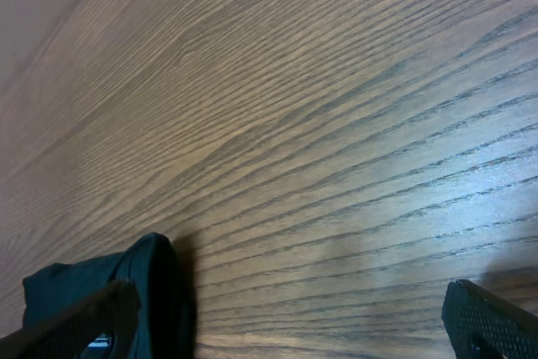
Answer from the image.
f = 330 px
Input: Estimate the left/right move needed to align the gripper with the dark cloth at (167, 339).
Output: Best guess: 7.7 centimetres to the left.
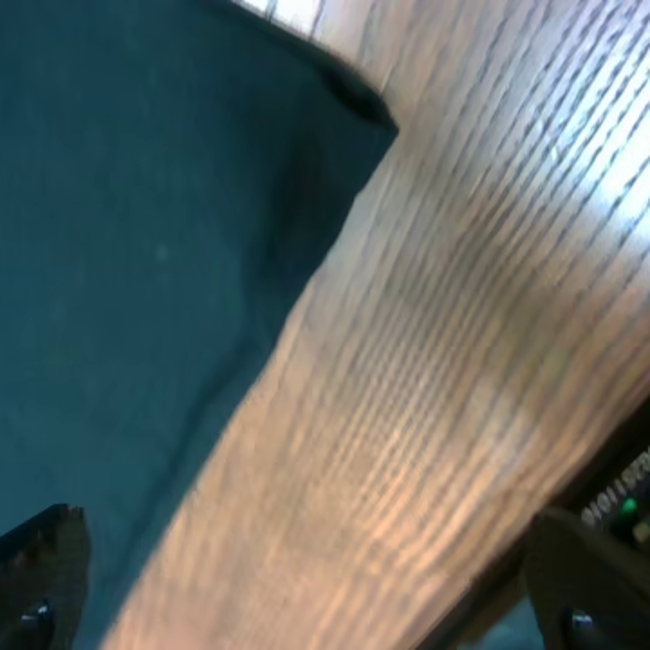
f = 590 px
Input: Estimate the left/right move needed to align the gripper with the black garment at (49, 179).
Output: Best guess: 7.4 centimetres to the left.
